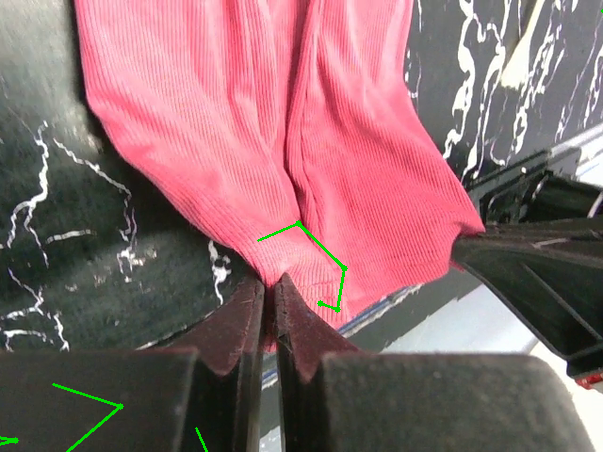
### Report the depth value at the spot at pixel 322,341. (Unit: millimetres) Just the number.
84

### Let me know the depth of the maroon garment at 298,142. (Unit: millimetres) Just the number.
206

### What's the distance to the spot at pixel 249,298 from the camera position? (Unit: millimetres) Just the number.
111

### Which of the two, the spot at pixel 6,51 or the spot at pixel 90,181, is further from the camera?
spot at pixel 90,181

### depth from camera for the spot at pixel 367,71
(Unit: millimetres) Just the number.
225

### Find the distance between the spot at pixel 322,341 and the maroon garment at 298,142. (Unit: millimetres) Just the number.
139

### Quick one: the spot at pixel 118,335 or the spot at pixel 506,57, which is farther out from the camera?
spot at pixel 506,57

